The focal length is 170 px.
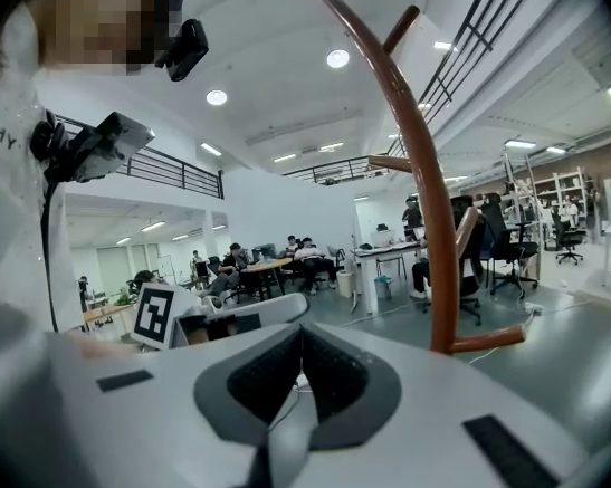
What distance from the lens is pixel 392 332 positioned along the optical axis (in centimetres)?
153.9

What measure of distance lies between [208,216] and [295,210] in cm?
250.3

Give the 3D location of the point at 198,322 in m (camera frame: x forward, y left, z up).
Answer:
(0.148, 0.111, -0.082)

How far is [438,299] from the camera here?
15.9cm

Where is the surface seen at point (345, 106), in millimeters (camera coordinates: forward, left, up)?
(5637, -1688, 5589)

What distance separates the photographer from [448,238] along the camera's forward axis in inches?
5.91

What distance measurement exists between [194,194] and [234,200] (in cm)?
125.5

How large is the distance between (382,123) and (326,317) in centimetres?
755.1

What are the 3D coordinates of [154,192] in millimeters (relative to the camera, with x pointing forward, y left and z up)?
(2774, 3231, 1093)

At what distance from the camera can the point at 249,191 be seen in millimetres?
4834

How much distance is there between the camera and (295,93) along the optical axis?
4.655 meters

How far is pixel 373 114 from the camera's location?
563.8 cm

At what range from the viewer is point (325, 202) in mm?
4452

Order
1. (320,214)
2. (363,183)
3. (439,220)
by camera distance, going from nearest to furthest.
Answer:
(439,220), (320,214), (363,183)

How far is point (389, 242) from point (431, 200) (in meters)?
2.200

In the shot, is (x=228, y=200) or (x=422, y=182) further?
(x=228, y=200)

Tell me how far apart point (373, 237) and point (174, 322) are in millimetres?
2435

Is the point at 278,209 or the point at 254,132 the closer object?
the point at 278,209

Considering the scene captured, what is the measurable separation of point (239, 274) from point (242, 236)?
2.526 metres

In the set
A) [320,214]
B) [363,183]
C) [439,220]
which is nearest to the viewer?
[439,220]

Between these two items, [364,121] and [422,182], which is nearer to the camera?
[422,182]

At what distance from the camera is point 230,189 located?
16.328ft

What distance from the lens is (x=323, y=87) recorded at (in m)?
4.519
